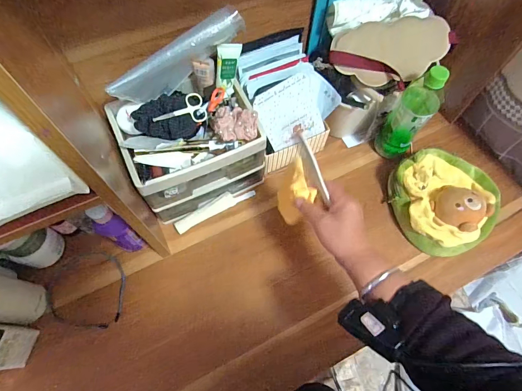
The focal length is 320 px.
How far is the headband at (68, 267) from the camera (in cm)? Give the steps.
Edge pixels: (46, 287), (125, 287)
Actual size ≈ 13.5 cm
Size in pixels = 125 − 46 = 79 px
Distance = focal length × actual size ÷ size in pixels = 320 × 13.5 ÷ 79 = 54.7 cm
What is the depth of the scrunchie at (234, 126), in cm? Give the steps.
Edge pixels: (210, 123), (258, 123)
Actual size ≈ 7.4 cm
Size in pixels = 258 − 210 = 48 px
Distance = focal length × actual size ÷ size in pixels = 320 × 7.4 ÷ 48 = 49.3 cm
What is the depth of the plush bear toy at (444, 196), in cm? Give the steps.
Edge pixels: (387, 202), (500, 202)
Actual size ≈ 20.9 cm
Size in pixels = 500 − 387 = 113 px
Distance = focal length × actual size ÷ size in pixels = 320 × 20.9 ÷ 113 = 59.2 cm
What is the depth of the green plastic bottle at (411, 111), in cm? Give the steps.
Edge pixels: (446, 67), (380, 155)
Actual size ≈ 20.0 cm
Size in pixels = √((446 − 380)² + (155 − 67)²) = 110 px
Distance = focal length × actual size ÷ size in pixels = 320 × 20.0 ÷ 110 = 58.2 cm
